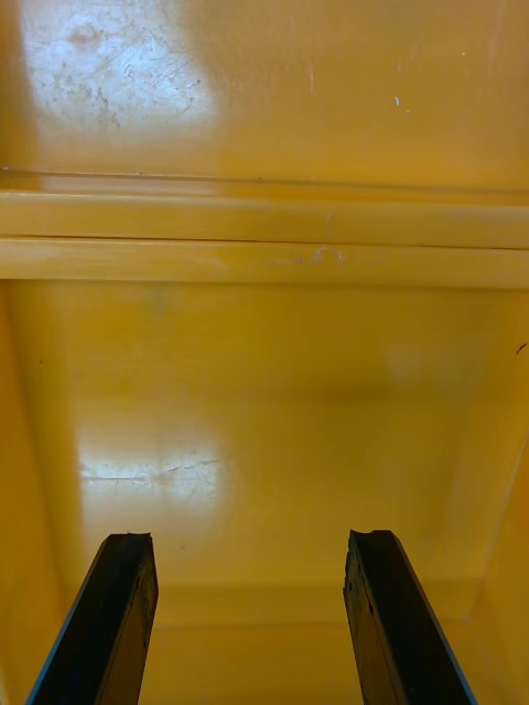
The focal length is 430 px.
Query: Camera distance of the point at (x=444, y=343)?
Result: ~9 inches
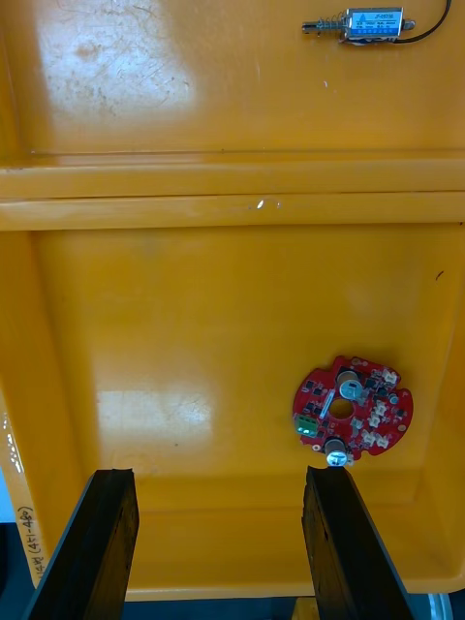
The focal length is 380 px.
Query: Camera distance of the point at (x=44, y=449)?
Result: ~11 inches
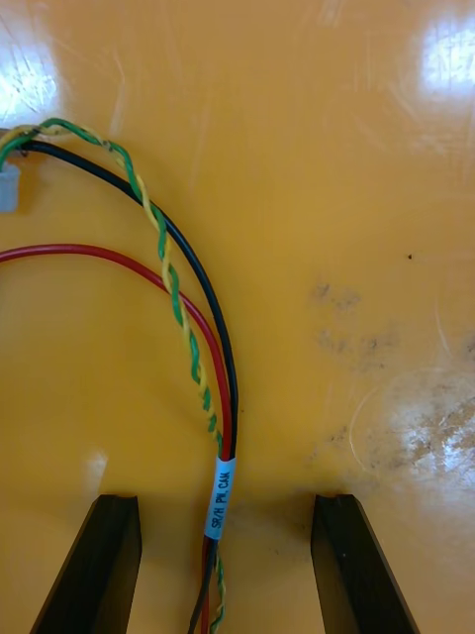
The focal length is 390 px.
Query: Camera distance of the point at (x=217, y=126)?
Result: ~3 inches
